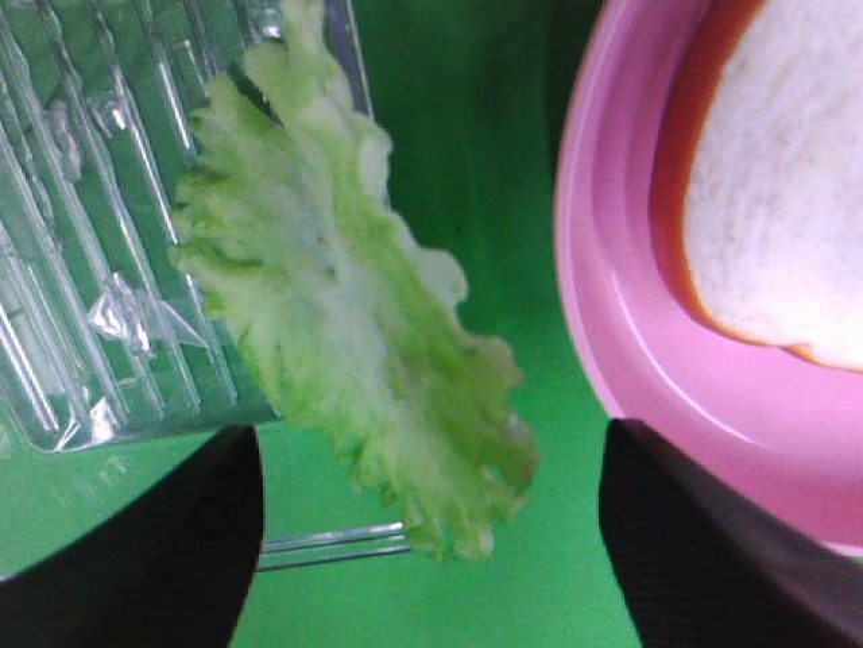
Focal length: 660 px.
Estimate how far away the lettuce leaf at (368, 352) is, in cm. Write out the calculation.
Physical size ≈ 12.1 cm
Edges: (219, 76), (479, 558)
Size in pixels = √((479 - 219)² + (558 - 76)²) = 548 px
Distance = focal length × physical size / size in pixels = 660 × 12.1 / 548 = 14.6 cm
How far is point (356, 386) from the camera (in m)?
0.159
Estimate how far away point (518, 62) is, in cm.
15.8
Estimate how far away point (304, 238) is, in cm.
16.1
